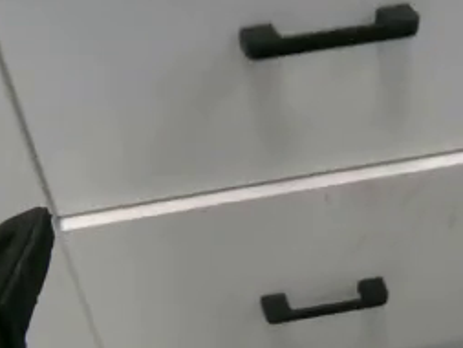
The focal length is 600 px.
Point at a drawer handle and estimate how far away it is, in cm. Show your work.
Location: (396, 17)
Edge pixels: (240, 45), (417, 19)
Apparent size = sqrt((417 - 240)^2 + (45 - 19)^2) = 179 px
Physical size ≈ 10.3 cm
Depth = focal length * physical size / apparent size = 600 * 10.3 / 179 = 34.5 cm
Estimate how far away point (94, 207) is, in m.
0.400
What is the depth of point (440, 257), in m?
0.493
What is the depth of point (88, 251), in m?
0.418
